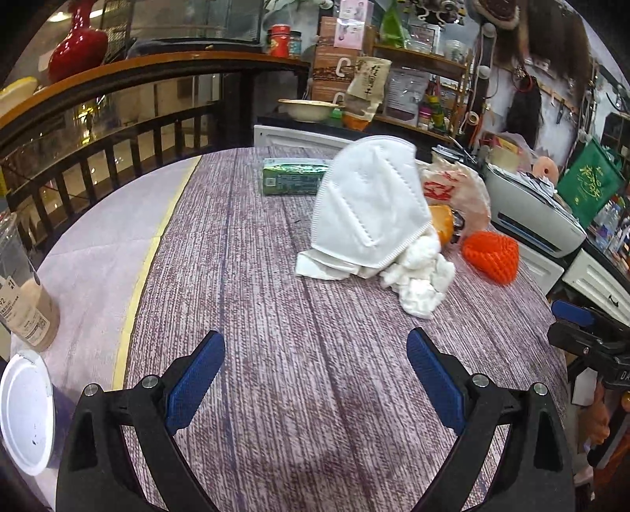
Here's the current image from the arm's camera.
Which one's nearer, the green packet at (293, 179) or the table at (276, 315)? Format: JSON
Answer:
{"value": "table"}
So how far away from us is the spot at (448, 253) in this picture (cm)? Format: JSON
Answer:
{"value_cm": 28.2}
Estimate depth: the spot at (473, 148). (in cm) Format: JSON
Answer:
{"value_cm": 72.4}
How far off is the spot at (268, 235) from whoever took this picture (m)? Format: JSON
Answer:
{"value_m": 0.270}
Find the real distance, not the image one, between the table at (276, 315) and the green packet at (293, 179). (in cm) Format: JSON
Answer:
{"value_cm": 20.9}
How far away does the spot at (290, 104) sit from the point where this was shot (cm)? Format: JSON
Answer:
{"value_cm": 65.2}
